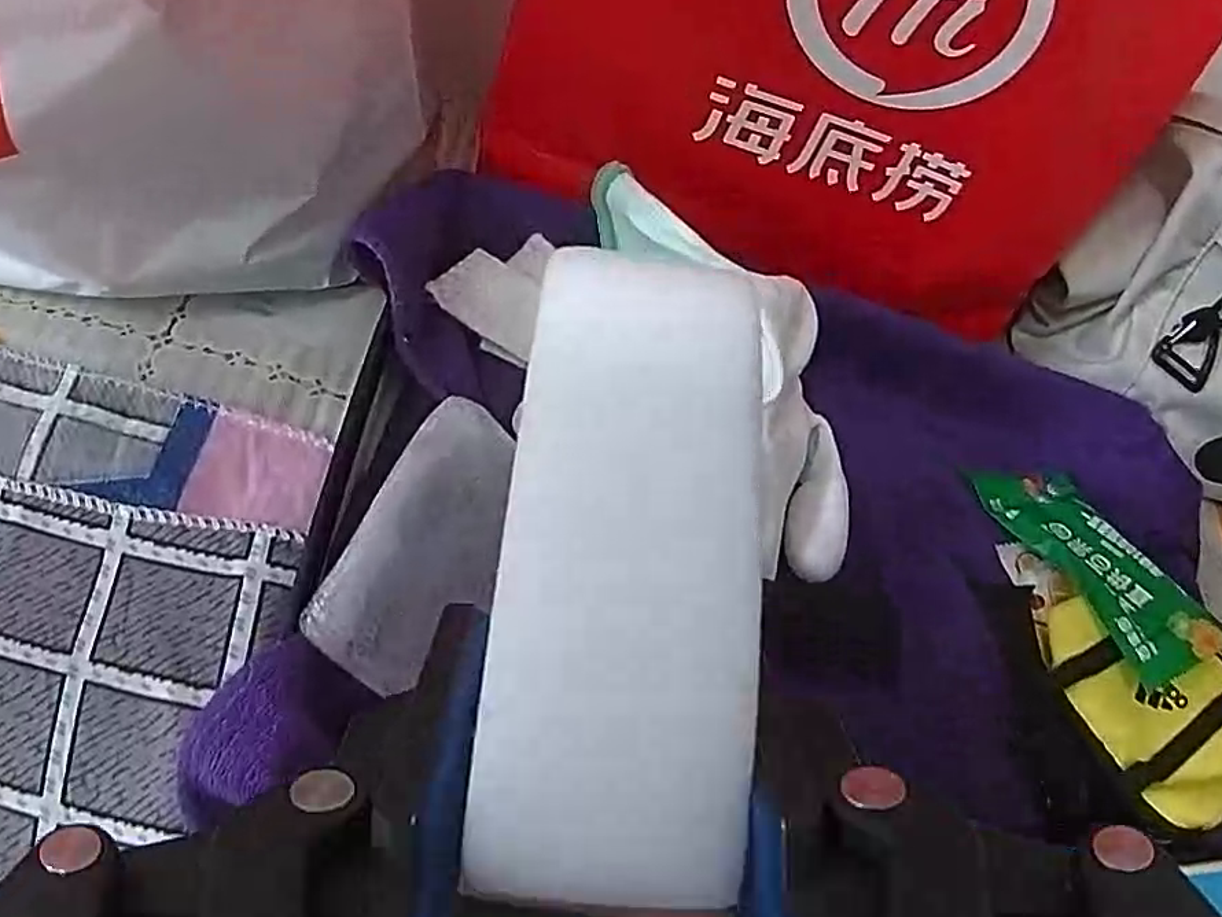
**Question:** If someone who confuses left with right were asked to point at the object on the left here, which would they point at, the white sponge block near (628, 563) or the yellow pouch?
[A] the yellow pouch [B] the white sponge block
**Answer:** A

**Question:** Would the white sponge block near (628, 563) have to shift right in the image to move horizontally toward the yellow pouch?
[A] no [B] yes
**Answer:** B

